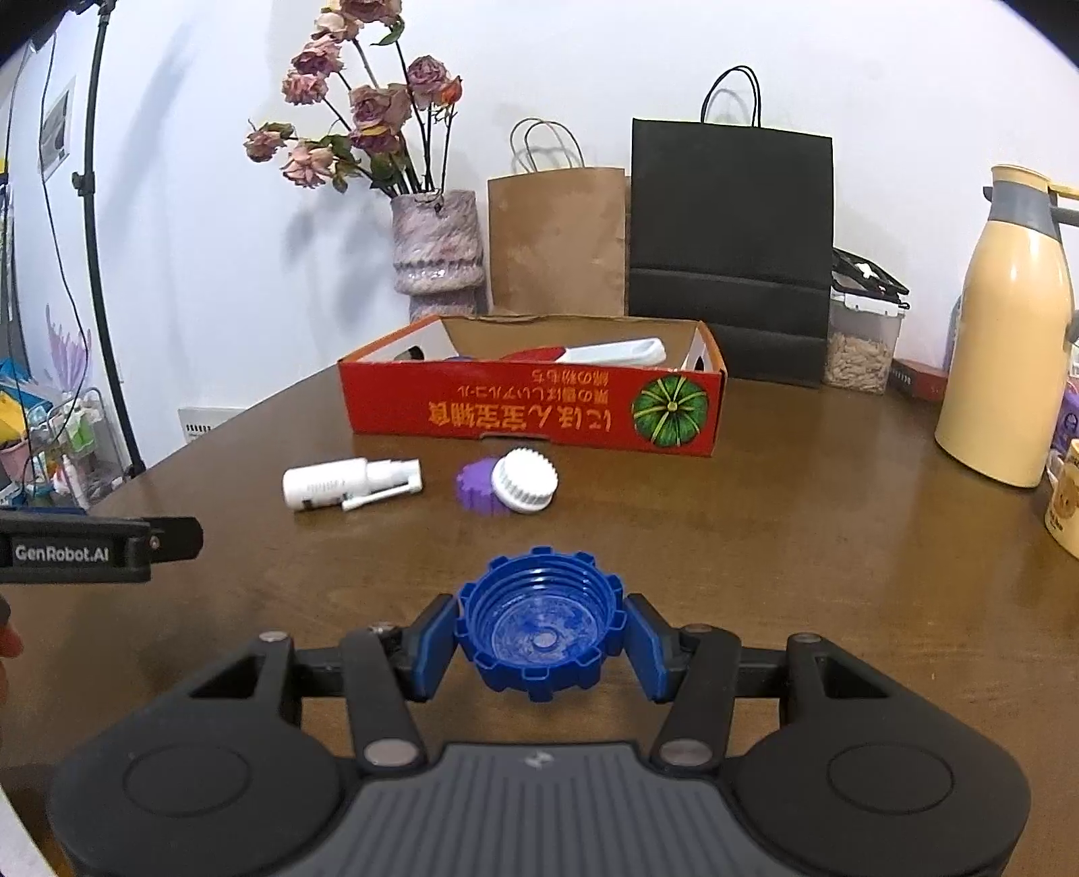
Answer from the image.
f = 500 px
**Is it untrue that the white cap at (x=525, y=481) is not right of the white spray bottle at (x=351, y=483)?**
yes

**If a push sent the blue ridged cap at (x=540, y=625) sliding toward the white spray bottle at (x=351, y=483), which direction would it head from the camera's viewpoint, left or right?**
left

